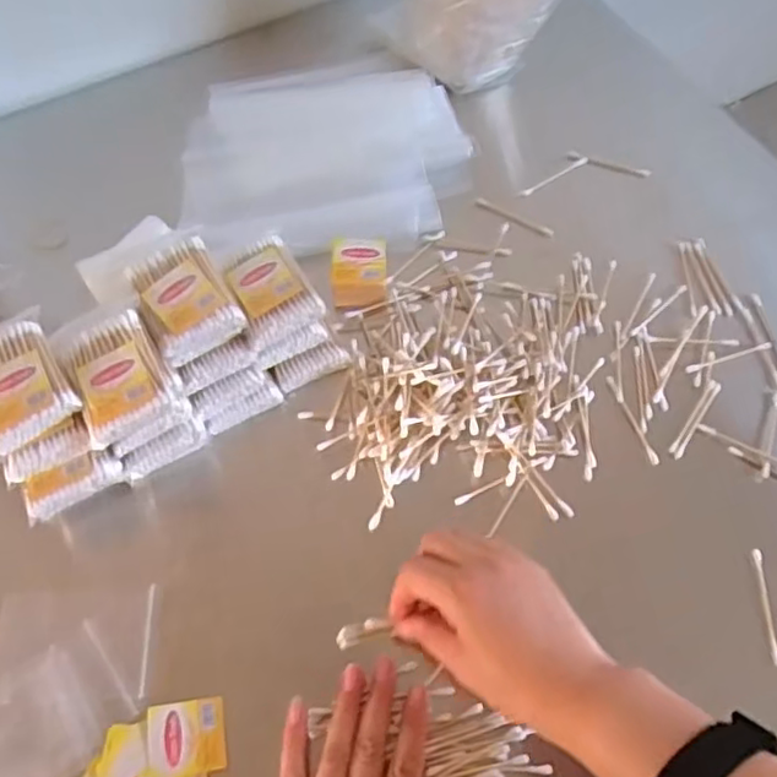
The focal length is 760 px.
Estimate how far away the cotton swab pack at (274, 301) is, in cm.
52.5
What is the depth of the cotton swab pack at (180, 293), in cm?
50.5
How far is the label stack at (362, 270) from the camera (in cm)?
57.8
